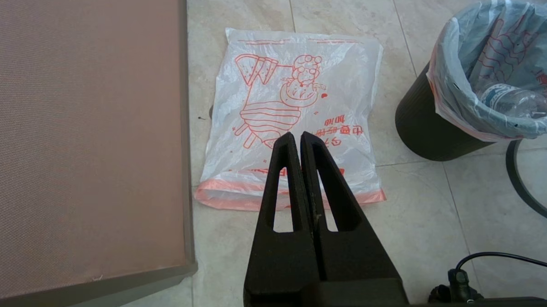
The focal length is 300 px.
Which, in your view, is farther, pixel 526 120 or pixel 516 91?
pixel 516 91

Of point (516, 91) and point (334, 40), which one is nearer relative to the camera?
point (516, 91)

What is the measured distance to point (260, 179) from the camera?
1.942ft

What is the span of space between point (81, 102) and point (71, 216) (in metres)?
0.123

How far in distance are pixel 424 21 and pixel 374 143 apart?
0.447m

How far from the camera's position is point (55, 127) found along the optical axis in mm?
281

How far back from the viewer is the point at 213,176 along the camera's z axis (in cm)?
60.4

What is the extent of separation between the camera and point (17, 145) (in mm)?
240

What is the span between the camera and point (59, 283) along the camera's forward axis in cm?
27.0

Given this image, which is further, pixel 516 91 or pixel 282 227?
pixel 282 227

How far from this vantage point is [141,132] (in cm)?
45.8

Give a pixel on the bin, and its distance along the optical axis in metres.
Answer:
(426, 128), 0.630 metres

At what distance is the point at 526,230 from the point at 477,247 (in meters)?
0.127

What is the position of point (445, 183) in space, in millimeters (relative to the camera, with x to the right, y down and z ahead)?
(411, 70, 697)

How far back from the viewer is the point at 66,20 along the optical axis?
1.048 ft

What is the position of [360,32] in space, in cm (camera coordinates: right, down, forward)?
(25.4, -35.1, 85.5)

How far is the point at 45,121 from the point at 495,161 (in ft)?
2.875

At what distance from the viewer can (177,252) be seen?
52.6cm
